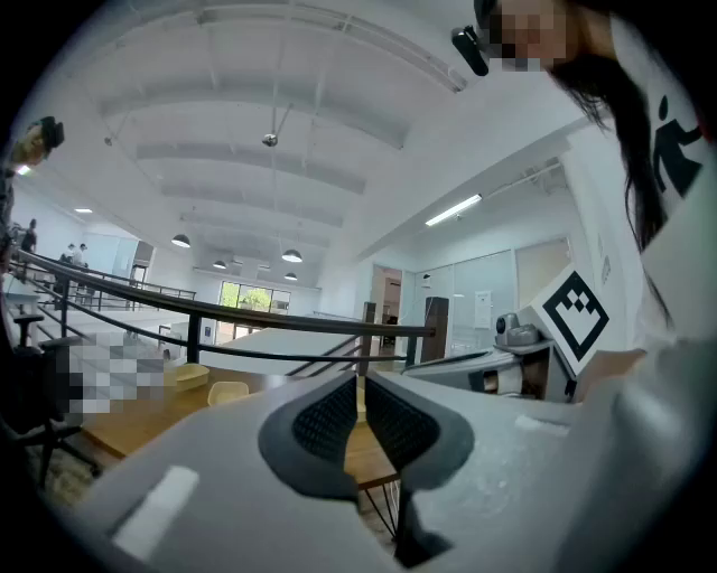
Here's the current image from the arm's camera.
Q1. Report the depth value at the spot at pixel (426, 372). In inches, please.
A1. 5.4 inches.

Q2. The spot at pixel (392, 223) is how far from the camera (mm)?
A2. 2045 millimeters.

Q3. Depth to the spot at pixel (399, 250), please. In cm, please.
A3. 399.0 centimeters.

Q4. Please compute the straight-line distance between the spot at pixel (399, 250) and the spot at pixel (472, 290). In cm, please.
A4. 191.1 centimeters.

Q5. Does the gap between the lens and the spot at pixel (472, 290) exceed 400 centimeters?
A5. No.

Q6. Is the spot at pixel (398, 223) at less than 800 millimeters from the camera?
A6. No.

